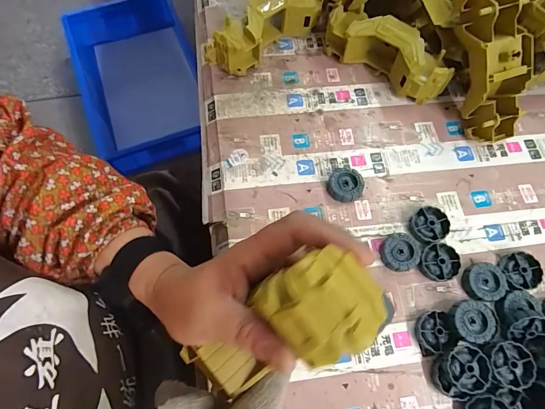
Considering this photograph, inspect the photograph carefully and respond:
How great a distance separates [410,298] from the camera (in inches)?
13.67

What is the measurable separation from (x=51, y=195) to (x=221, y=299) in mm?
169

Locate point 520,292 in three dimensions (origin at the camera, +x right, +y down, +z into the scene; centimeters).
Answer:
(24.7, 8.8, 33.9)

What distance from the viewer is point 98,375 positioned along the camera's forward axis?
27.0 centimetres

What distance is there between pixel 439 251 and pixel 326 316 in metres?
0.236

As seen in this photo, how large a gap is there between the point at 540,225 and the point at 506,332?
0.435 ft

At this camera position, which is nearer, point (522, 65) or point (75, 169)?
point (75, 169)

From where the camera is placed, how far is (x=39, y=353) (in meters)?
0.226

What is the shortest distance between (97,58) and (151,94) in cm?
25.2

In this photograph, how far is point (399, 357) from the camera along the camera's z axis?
327mm

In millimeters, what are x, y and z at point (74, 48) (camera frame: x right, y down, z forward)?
(-817, -643, 1440)

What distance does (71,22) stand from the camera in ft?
4.549

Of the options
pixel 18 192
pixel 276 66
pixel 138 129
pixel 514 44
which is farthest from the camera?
pixel 138 129

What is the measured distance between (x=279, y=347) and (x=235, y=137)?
28.5 cm

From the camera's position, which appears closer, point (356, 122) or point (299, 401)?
point (299, 401)

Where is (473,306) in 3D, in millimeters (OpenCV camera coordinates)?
(191, 97, 323)

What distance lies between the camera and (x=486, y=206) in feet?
1.258

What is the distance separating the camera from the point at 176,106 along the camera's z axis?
5.095 feet

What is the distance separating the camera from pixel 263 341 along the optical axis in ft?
0.624

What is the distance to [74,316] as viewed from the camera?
0.872ft

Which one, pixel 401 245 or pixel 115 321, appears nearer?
pixel 115 321

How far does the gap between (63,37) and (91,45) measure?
0.112m

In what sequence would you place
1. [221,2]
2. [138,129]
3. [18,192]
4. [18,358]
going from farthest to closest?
[138,129], [221,2], [18,192], [18,358]
